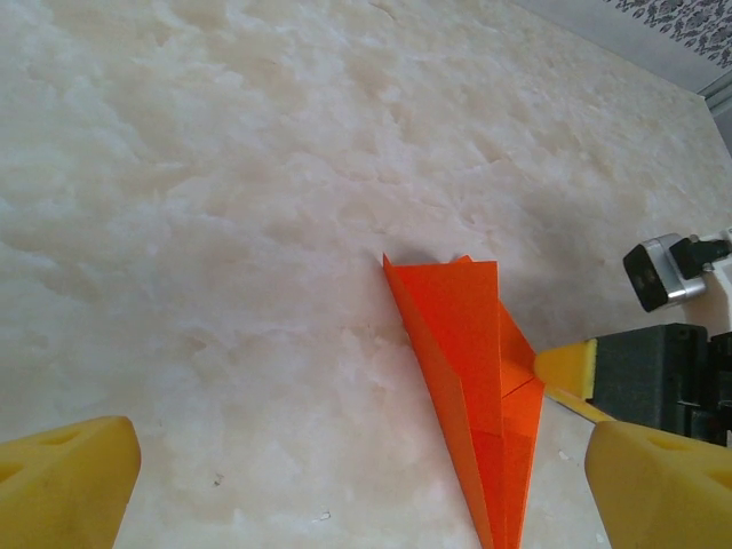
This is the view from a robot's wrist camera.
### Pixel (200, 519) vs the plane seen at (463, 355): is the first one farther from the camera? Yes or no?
no

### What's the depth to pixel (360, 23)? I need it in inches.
15.4 inches

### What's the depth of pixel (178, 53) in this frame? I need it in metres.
0.295 metres

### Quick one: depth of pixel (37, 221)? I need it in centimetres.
22.0 centimetres

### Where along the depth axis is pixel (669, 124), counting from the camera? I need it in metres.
0.610 metres

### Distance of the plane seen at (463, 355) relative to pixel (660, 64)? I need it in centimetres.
68.5 centimetres

